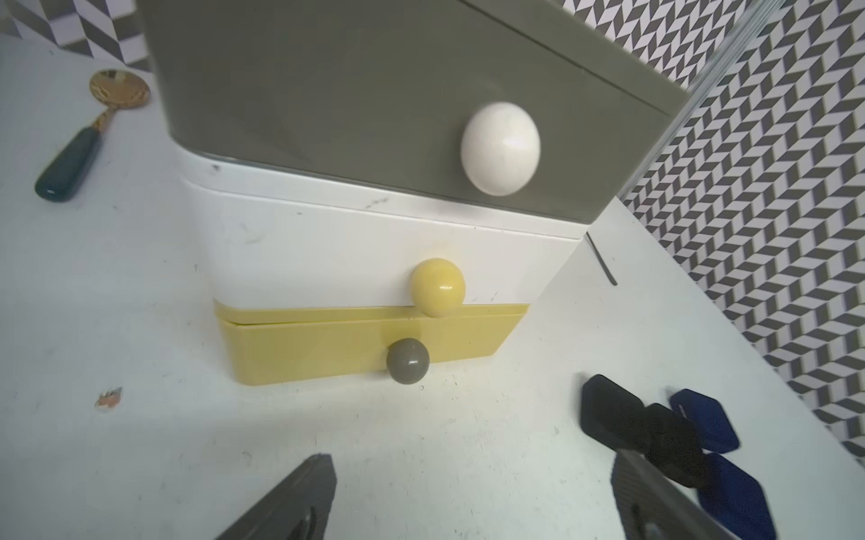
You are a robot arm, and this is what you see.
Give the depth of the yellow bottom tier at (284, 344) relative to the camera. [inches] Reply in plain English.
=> In this image, the depth of the yellow bottom tier at (284, 344) is roughly 6.7 inches.
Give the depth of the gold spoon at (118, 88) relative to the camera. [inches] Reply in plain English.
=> In this image, the depth of the gold spoon at (118, 88) is roughly 12.0 inches.
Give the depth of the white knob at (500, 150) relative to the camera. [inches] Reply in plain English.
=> In this image, the depth of the white knob at (500, 150) is roughly 4.4 inches.
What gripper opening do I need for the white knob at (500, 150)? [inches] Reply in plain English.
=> The real width of the white knob at (500, 150) is roughly 1.2 inches.
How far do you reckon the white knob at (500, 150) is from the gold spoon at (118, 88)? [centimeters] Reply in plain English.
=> Taking depth into account, the white knob at (500, 150) and the gold spoon at (118, 88) are 43.1 centimeters apart.
